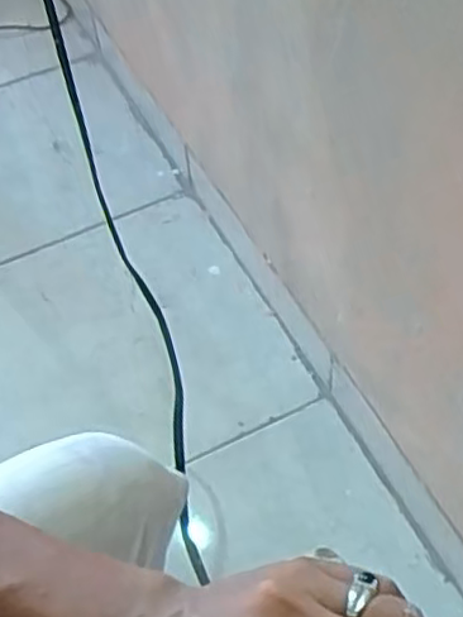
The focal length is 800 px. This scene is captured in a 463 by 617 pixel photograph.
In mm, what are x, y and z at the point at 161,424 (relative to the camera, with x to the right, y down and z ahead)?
(-83, 136, 947)

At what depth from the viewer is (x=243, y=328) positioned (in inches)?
39.60

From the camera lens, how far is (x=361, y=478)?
885 millimetres

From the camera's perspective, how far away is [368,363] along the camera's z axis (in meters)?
0.778

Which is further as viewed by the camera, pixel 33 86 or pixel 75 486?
pixel 33 86

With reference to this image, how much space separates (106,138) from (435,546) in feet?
2.664

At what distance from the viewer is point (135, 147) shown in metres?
1.239

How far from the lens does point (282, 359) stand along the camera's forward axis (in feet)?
3.159

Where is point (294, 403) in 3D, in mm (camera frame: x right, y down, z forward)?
(73, 111, 933)

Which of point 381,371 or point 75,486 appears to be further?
point 381,371

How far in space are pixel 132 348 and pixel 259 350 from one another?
158 millimetres

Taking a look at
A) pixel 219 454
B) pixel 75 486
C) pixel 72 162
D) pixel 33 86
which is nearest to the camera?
pixel 75 486

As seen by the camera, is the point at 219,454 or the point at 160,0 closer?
the point at 219,454

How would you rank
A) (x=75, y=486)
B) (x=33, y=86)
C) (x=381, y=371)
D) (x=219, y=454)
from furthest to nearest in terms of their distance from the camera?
(x=33, y=86), (x=219, y=454), (x=381, y=371), (x=75, y=486)

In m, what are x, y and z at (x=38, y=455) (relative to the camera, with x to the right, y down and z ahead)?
(-0.150, 0.115, 0.625)

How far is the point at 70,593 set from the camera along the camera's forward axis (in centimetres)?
37.2

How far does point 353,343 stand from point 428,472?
141 mm

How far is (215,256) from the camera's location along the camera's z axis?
1069 mm

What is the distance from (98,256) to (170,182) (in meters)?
0.167

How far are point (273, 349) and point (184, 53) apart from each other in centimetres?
45.6

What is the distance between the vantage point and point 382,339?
0.726 meters

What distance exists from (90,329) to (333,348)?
0.334 meters

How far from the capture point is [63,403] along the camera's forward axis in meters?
0.970
